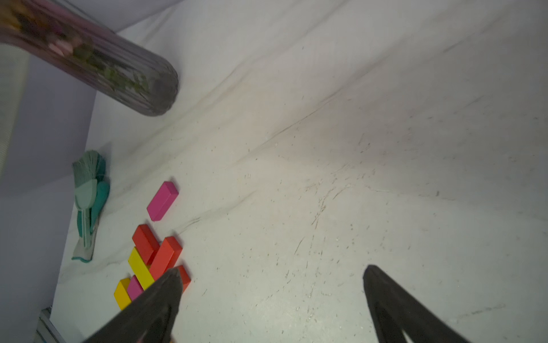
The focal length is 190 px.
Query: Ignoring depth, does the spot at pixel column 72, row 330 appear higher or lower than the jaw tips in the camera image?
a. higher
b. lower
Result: b.
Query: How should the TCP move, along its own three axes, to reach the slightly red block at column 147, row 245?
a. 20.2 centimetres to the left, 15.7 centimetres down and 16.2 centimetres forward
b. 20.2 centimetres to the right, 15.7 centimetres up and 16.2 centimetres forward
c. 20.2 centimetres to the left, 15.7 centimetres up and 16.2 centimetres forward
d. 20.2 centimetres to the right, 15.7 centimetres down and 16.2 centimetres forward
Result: a.
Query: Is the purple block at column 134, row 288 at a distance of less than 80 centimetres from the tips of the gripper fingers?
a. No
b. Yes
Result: b.
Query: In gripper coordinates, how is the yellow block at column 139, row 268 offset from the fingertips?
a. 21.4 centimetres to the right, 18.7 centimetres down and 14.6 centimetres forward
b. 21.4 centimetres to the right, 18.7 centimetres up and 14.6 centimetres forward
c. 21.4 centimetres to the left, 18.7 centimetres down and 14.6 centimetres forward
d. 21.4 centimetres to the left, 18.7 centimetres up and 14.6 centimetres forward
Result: c.
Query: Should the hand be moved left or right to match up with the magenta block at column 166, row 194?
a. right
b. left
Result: b.
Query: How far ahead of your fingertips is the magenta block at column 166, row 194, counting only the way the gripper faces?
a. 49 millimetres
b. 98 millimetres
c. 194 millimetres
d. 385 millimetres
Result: c.
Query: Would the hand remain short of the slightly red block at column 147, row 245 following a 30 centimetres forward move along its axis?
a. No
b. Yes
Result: a.
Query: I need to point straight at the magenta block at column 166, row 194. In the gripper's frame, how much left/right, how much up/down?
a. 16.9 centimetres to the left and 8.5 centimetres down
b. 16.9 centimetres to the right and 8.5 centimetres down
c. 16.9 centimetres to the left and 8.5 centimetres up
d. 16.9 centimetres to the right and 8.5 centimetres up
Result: a.
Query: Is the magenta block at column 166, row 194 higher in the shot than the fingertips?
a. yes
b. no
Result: a.
